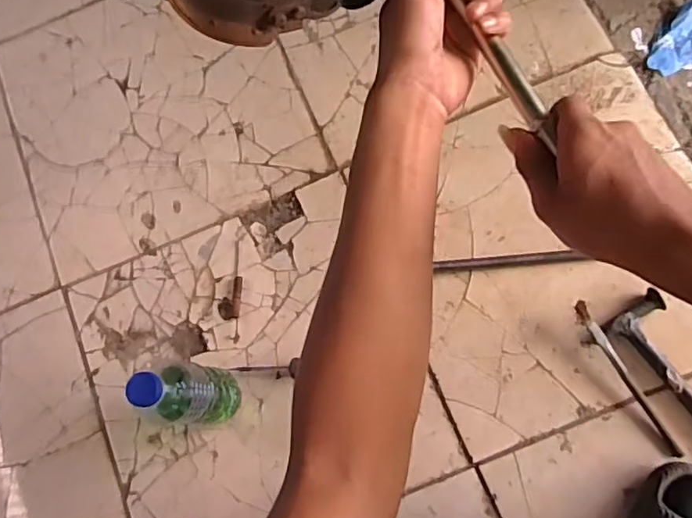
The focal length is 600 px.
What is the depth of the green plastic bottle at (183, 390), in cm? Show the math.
Endpoints: (124, 388), (241, 398)
Physical size: about 12.5 cm
Apparent size = sqrt((241 - 124)^2 + (398 - 388)^2) = 117 px
Depth = focal length * physical size / apparent size = 600 * 12.5 / 117 = 64.1 cm
